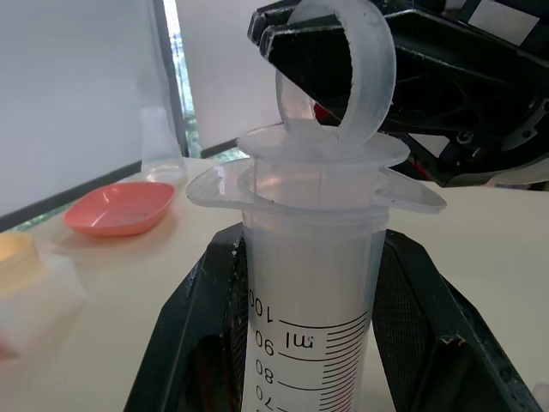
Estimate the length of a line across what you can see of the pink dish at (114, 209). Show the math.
Real size ≈ 14.3 cm
Edges: (69, 209), (166, 209)
Size in pixels = 166 - 69 = 97 px
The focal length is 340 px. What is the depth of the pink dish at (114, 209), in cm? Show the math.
Depth = focal length × real size / size in pixels = 340 × 14.3 / 97 = 50.1 cm
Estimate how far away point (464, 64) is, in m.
0.074
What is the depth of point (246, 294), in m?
0.085
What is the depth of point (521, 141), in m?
0.089
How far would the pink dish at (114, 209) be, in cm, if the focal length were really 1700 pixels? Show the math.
Depth = focal length × real size / size in pixels = 1700 × 14.3 / 97 = 250.6 cm
